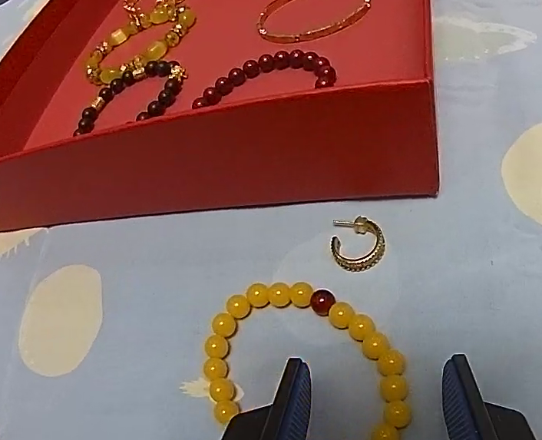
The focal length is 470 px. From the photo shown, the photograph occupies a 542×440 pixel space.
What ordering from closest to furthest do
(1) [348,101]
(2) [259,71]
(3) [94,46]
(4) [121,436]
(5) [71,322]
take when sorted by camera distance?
(1) [348,101]
(4) [121,436]
(5) [71,322]
(2) [259,71]
(3) [94,46]

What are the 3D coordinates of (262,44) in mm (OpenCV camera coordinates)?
(-7, -90, 235)

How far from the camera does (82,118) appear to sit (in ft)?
0.797

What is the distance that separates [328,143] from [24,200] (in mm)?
142

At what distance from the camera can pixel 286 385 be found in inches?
4.21

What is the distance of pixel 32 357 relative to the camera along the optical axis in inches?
6.91

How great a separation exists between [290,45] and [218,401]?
0.168m

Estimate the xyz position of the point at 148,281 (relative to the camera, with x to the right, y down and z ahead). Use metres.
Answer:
(-0.046, 0.022, 0.174)

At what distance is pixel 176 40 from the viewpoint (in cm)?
26.3

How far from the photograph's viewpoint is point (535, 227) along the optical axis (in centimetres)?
13.3

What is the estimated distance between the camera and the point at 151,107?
0.732 ft

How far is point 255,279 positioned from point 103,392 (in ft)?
0.227

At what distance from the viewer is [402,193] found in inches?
6.01

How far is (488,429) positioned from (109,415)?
0.125 meters

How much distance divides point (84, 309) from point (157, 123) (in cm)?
8.3

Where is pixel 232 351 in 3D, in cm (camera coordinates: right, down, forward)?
(-1.3, 4.1, 14.7)

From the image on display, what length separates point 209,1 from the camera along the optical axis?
0.284 meters

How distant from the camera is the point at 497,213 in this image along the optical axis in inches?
5.55

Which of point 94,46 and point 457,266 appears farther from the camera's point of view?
point 94,46

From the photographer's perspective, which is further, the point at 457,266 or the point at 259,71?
the point at 259,71

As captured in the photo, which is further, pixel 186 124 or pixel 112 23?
pixel 112 23

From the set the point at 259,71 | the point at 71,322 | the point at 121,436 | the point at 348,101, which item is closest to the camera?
the point at 348,101

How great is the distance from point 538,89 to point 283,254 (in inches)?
4.72
